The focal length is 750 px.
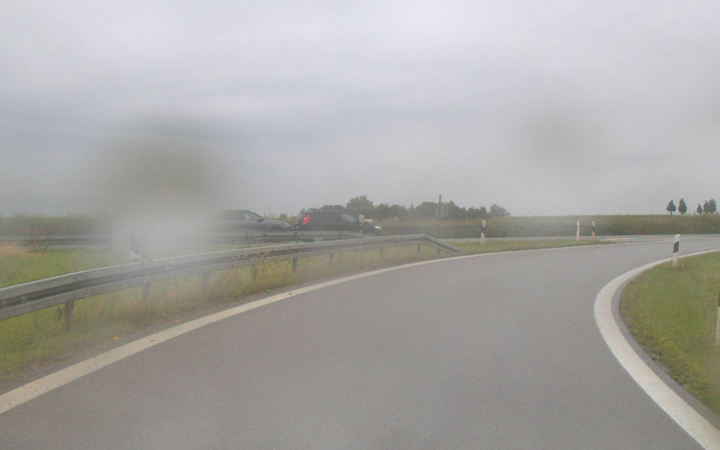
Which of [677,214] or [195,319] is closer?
[195,319]

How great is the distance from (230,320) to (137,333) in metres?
1.34

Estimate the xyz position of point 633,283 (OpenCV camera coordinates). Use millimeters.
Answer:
(5961, 1215, 16563)

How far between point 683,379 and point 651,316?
13.2 feet

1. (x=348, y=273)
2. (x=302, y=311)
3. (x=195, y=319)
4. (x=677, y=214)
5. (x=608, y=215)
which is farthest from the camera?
(x=677, y=214)

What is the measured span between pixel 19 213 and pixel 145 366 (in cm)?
3706

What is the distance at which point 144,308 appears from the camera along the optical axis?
9987 millimetres

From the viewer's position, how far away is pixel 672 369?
25.7 feet

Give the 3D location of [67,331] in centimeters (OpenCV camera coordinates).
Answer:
(-335, 116, 862)

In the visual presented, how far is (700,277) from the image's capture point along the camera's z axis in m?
16.9

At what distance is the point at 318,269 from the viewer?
17.0 metres

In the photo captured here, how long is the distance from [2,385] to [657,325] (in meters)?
8.23

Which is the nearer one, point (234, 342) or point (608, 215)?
point (234, 342)

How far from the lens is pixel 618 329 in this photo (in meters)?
10.3

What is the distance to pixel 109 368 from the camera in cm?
682

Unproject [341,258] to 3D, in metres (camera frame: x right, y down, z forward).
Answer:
(-0.48, 0.82, 19.36)

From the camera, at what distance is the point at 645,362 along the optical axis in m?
8.09

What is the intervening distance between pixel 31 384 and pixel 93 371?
0.59 metres

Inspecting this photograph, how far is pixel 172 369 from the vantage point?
6.82m

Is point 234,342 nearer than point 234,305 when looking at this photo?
Yes

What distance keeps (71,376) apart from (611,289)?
450 inches

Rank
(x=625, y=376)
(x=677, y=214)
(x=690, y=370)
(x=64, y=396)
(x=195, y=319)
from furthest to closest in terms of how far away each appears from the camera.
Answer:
(x=677, y=214), (x=195, y=319), (x=690, y=370), (x=625, y=376), (x=64, y=396)

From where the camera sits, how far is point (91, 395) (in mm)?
5902
